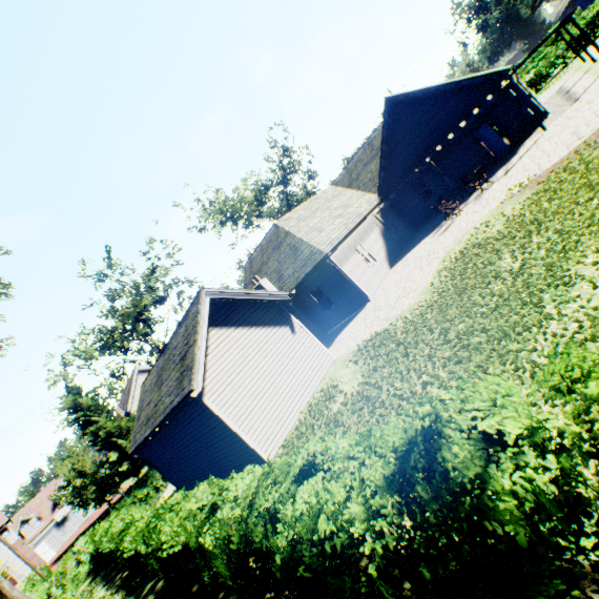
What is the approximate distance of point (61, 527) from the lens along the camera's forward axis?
163 ft

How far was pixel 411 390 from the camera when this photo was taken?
7159 millimetres

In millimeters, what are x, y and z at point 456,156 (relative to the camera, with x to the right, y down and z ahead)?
(10150, -9271, 21035)

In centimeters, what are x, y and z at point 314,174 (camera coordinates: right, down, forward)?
(204, -1633, 4354)

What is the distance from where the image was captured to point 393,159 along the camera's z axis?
23041 millimetres

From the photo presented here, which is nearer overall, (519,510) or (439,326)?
(519,510)

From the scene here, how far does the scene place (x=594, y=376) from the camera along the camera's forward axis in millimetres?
2166

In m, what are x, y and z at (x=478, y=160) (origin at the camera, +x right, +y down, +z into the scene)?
(11.34, -8.82, 20.55)

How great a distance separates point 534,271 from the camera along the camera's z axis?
22.2 feet

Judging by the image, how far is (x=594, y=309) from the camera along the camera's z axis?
15.6 ft

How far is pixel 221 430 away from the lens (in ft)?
37.6

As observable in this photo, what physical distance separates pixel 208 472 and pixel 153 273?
19.1m

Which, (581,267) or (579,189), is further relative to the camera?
(579,189)

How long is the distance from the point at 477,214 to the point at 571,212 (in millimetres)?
6947

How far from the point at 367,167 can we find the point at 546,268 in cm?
2308

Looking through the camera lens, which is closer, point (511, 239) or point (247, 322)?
point (511, 239)

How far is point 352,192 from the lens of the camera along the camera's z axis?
27560 millimetres

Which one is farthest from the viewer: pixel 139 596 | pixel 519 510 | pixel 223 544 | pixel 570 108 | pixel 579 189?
pixel 570 108

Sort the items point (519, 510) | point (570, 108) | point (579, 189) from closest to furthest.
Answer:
1. point (519, 510)
2. point (579, 189)
3. point (570, 108)

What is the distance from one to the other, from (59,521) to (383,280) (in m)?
59.0

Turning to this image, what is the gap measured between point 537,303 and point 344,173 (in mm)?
26888

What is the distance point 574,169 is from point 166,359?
640 inches

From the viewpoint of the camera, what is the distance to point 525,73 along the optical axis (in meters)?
42.5
